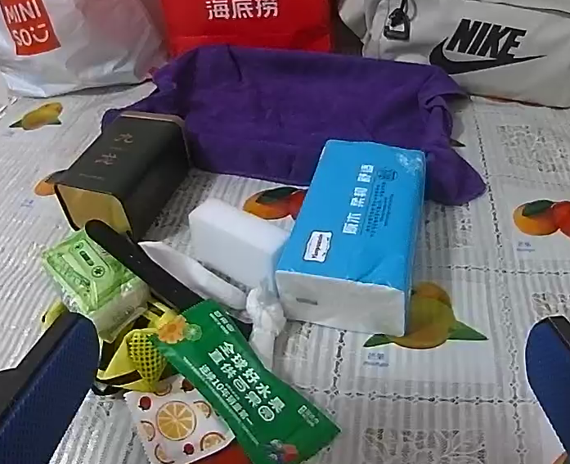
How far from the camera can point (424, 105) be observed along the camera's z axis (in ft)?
1.719

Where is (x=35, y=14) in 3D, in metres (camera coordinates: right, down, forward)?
(-0.327, -0.268, 0.547)

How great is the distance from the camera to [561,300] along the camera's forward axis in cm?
35.5

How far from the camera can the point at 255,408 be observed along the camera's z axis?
307 millimetres

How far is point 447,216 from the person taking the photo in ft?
1.441

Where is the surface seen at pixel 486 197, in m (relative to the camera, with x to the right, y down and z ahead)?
(0.191, -0.030, 0.449)

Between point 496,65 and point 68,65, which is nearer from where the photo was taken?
point 496,65

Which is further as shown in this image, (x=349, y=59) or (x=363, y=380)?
(x=349, y=59)

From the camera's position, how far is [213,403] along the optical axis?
12.03 inches

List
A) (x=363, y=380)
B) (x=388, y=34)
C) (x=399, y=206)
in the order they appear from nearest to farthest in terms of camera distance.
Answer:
1. (x=363, y=380)
2. (x=399, y=206)
3. (x=388, y=34)

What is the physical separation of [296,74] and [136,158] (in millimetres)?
282

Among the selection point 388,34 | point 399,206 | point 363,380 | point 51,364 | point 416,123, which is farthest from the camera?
point 388,34

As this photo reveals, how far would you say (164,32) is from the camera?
0.689 m

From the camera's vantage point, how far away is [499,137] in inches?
20.49

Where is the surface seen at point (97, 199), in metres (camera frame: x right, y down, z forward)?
(-0.161, -0.025, 0.412)

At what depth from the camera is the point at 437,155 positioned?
1.463 feet

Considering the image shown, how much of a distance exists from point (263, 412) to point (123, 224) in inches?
8.26

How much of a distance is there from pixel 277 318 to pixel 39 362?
0.891ft

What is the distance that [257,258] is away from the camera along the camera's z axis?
36.8cm

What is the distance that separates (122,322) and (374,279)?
17.3 cm

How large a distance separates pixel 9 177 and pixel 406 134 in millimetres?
463

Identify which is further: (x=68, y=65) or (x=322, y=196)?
(x=68, y=65)

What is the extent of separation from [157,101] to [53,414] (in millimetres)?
518
